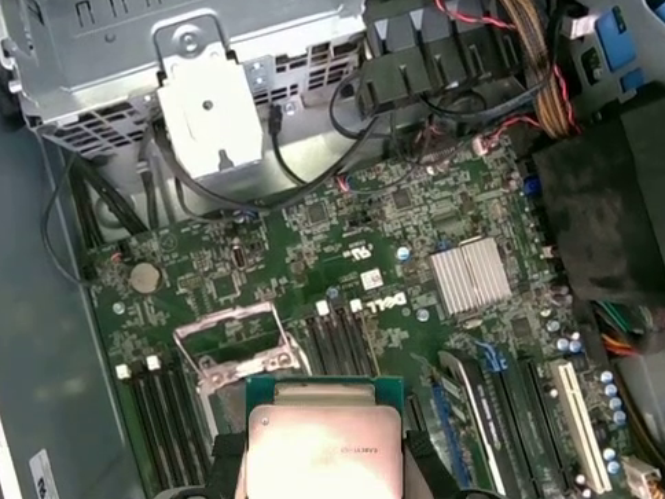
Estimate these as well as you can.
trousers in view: No
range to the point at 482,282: 36.7 centimeters
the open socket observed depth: 36.4 centimeters
